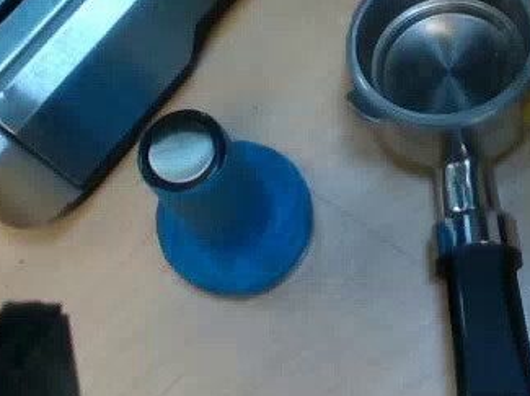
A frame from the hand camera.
[request] The round blue tamper width? A rough figure will do.
[reply] 2 inches.
[request] Not the pixel distance, the real one: how far is the portafilter at (450, 57) from the round blue tamper at (234, 217)? A rough figure will do.
[reply] 3 inches.
